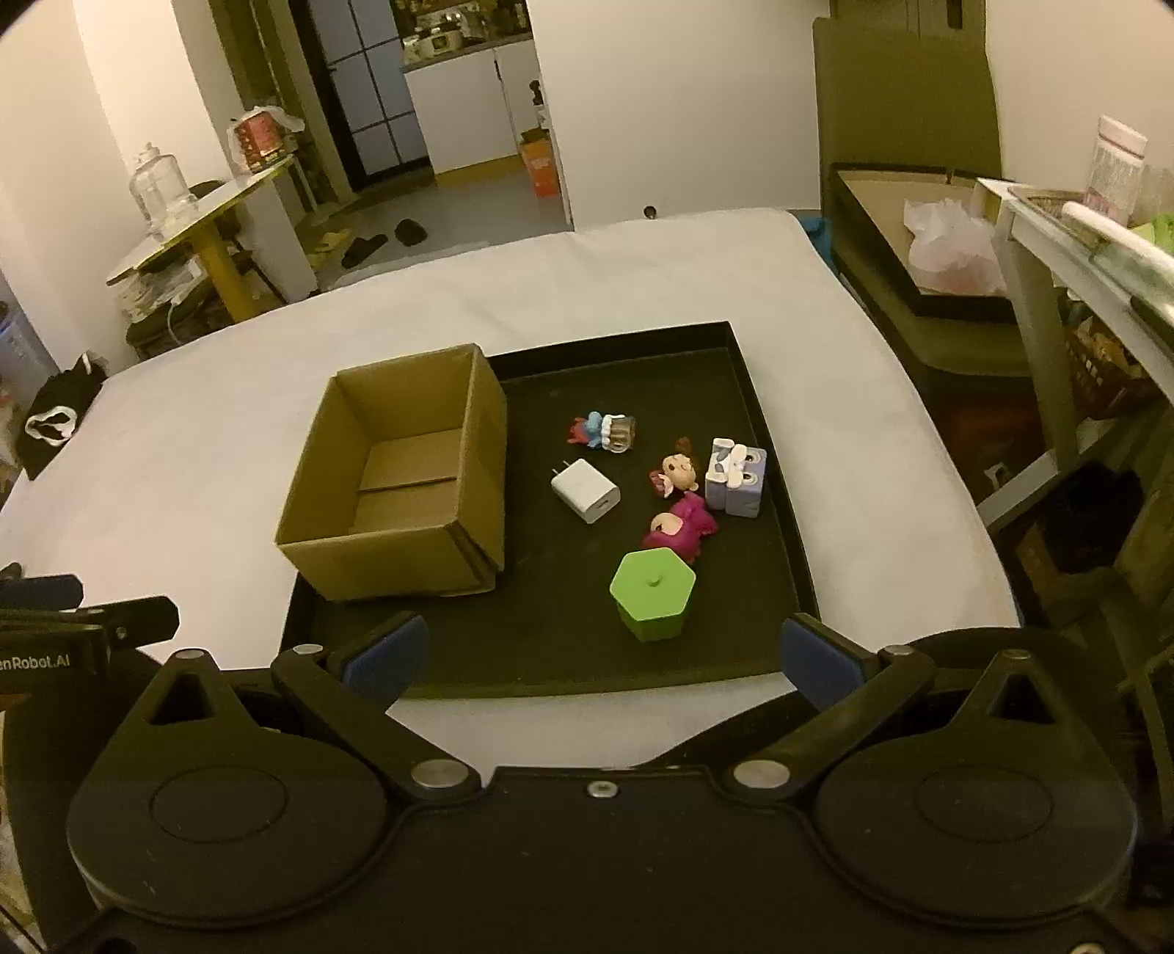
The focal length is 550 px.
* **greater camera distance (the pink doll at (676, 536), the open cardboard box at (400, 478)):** the open cardboard box
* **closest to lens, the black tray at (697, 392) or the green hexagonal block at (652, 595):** the green hexagonal block
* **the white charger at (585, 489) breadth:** 5.2 cm
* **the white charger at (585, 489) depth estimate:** 43.7 cm
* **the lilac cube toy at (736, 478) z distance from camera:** 40.0 cm
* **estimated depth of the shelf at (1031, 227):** 27.6 cm
